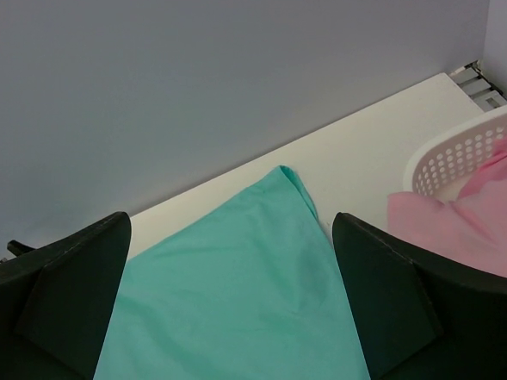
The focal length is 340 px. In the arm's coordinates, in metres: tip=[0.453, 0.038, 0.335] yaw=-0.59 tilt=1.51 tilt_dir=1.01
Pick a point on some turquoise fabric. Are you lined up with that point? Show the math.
Turquoise fabric: pixel (238, 297)
Going straight down, the gripper lands at: (363, 340)
Offset right in the image: about -0.160 m
Offset up in the image: about 0.068 m
Image right, in the arm's axes = (cos(yaw), sin(yaw)) = (cos(-0.59), sin(-0.59)) = (0.831, -0.556)
Image up, in the arm's axes = (-sin(yaw), cos(yaw)) = (0.556, 0.831)
Move = offset right * image right + offset up * image up = -0.160 * (0.831, -0.556) + 0.068 * (0.556, 0.831) = (-0.095, 0.145) m
Target = tip + move = (0.453, 0.038) + (-0.095, 0.145) = (0.358, 0.183) m
Length of the move = sqrt((-0.095)^2 + 0.145^2) = 0.173 m
Lined up (within 0.02 m)? 0.173 >= 0.02, so no
